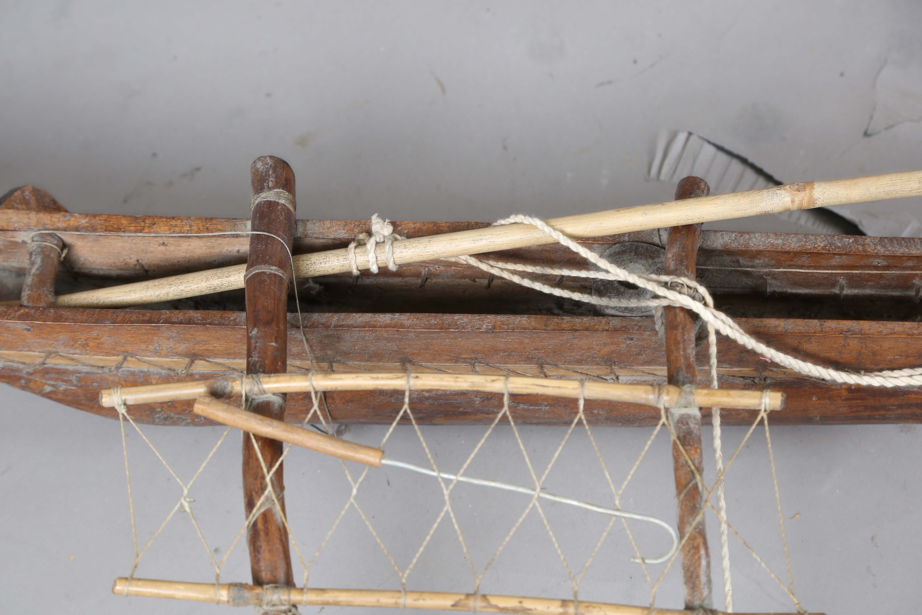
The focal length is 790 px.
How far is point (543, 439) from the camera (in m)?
0.334
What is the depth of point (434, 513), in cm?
31.3
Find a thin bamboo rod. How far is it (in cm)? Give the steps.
Location: (445, 385)
Opposite edges: (104, 390), (782, 395)
Apparent size = √((782 - 104)² + (395 - 390)²) = 678 px
Physical size ≈ 19.6 cm
Distance from the camera = focal length · physical size / apparent size = 790 · 19.6 / 678 = 22.8 cm
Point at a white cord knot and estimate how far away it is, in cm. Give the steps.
Location: (372, 242)
Opposite edges: (354, 275), (390, 223)
Apparent size = √((390 - 354)² + (275 - 223)²) = 63 px
Physical size ≈ 2.1 cm
Distance from the camera = focal length · physical size / apparent size = 790 · 2.1 / 63 = 26.3 cm
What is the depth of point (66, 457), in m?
0.323
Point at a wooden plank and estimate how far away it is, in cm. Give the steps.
Location: (265, 362)
Opposite edges: (265, 584), (269, 156)
Apparent size = √((269 - 265)² + (584 - 156)²) = 428 px
Physical size ≈ 13.1 cm
Distance from the camera = focal length · physical size / apparent size = 790 · 13.1 / 428 = 24.2 cm
